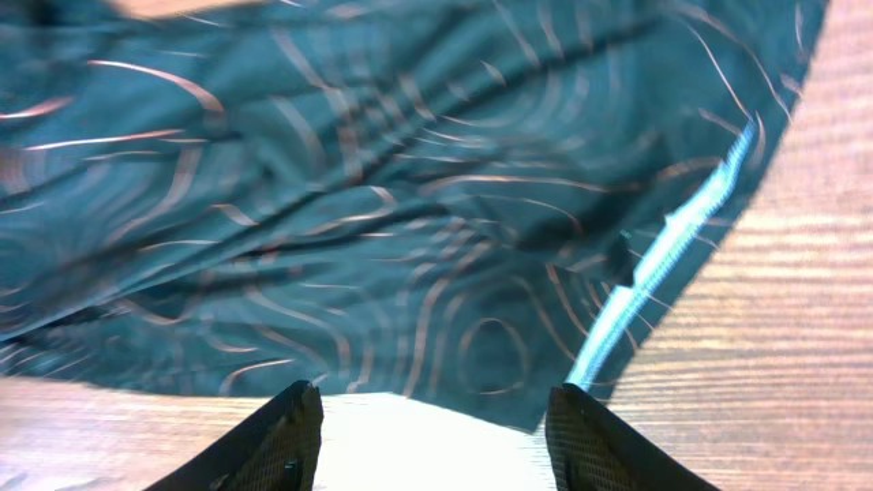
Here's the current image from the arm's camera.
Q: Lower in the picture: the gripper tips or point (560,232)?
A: The gripper tips.
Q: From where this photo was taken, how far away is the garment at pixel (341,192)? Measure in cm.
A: 26.6 cm.
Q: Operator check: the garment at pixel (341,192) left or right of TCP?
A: Left.
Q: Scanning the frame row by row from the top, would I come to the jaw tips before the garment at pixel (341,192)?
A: No.
